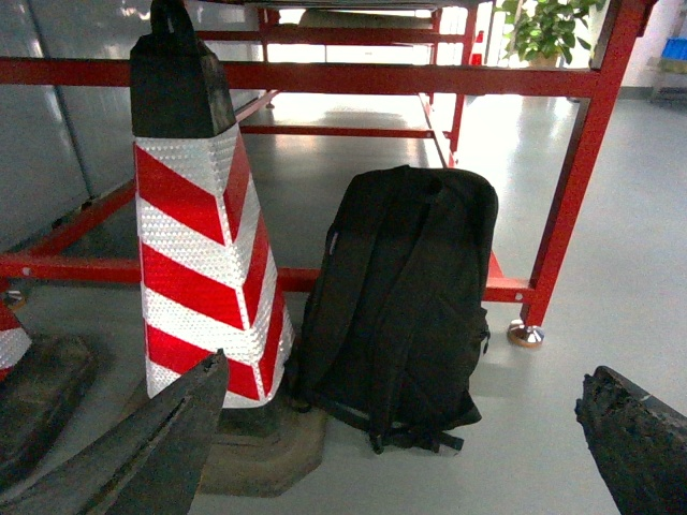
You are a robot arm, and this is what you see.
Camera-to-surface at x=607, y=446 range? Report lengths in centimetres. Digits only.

8.9

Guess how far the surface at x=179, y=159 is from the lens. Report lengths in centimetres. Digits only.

52.2

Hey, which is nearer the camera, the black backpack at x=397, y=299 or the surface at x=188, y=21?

surface at x=188, y=21

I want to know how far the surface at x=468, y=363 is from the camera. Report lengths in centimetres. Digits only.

70.3

